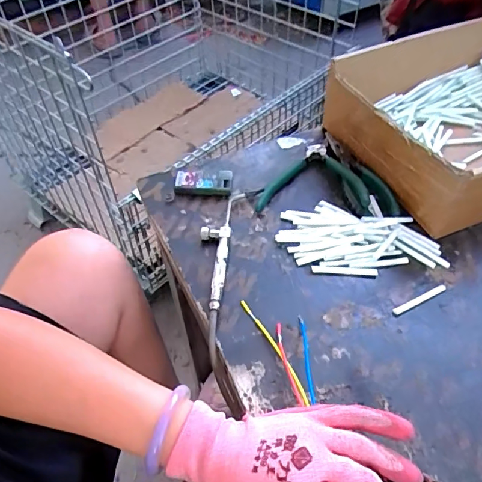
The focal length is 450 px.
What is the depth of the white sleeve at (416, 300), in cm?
44.2
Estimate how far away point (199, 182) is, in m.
0.524
